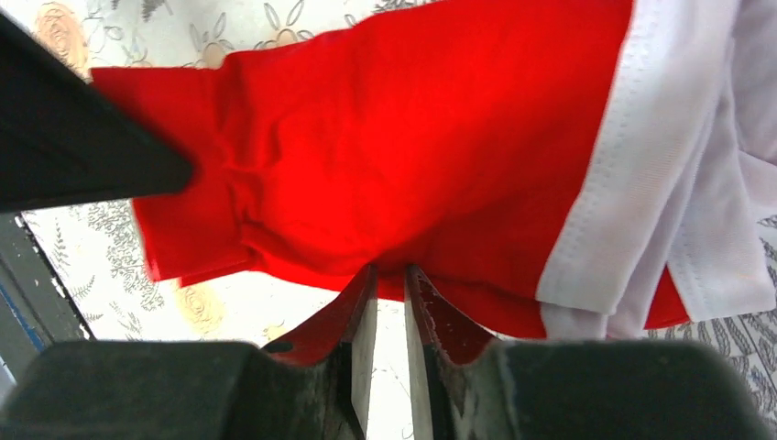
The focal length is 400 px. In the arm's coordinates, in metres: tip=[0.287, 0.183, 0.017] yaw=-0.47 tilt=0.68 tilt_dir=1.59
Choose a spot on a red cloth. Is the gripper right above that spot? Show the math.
Red cloth: at (387, 139)
Going straight down, the gripper lands at: (392, 270)
Offset right in the image ≈ 0.000 m
Offset up in the image ≈ 0.049 m
Image right, in the arm's axes = (cos(yaw), sin(yaw)) = (cos(-0.47), sin(-0.47)) = (0.892, -0.453)
Image up, in the arm's axes = (-sin(yaw), cos(yaw)) = (0.453, 0.892)
Move = offset right × image right + offset up × image up = 0.000 × (0.892, -0.453) + 0.049 × (0.453, 0.892) = (0.022, 0.044) m
New position = tip + move = (0.287, 0.183) + (0.022, 0.044) = (0.309, 0.227) m
Distance to move = √(0.022² + 0.044²) = 0.049 m
Lined up (within 0.02 m)? 0.049 ≥ 0.02, so no
